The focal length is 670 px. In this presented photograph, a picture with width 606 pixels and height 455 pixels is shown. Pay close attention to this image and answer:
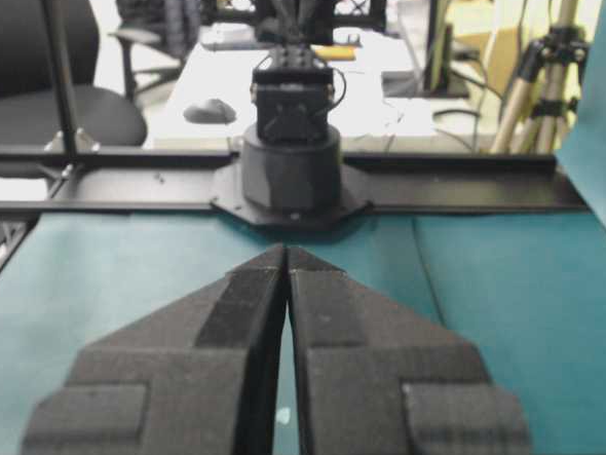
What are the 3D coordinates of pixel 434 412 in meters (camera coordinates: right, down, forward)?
(0.015, 0.022, 0.078)

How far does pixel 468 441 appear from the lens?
77mm

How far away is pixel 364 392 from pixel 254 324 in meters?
0.030

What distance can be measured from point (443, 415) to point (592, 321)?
52.8 cm

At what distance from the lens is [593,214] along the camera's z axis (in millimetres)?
727

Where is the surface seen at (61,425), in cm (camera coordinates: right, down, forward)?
(-2.8, 2.3, 7.7)

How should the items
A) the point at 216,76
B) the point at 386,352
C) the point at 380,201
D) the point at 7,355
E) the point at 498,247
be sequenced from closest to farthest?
the point at 386,352
the point at 7,355
the point at 498,247
the point at 380,201
the point at 216,76

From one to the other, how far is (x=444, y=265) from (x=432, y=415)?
1.836ft

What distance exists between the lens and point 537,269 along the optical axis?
625 millimetres

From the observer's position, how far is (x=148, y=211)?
0.723m

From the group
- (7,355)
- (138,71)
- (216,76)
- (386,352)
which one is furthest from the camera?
(138,71)

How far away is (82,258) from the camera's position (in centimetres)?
63.9

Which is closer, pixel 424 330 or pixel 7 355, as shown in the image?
pixel 424 330

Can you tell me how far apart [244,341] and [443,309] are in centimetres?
48.5

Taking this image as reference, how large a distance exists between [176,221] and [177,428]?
642mm

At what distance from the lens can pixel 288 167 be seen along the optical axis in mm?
647

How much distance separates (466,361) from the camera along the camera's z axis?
8.5 centimetres

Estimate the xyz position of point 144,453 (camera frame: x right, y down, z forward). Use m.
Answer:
(-0.019, 0.026, 0.077)

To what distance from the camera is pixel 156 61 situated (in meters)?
3.426

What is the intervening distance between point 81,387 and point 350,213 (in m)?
0.612

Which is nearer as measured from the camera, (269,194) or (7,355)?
(7,355)

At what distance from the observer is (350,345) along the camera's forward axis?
92mm

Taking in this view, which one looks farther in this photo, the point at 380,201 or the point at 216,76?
the point at 216,76
